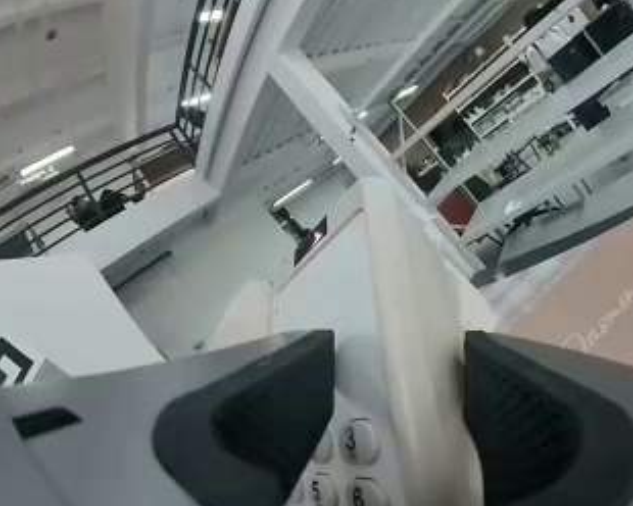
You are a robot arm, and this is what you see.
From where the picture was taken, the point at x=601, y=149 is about 1.18 metres away.
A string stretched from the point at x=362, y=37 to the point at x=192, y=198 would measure 2.97 metres.
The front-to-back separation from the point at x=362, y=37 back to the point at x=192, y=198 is 0.97 metres.
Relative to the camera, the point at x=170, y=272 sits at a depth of 4.75 metres.
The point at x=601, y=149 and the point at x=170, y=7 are 5.91 metres apart.
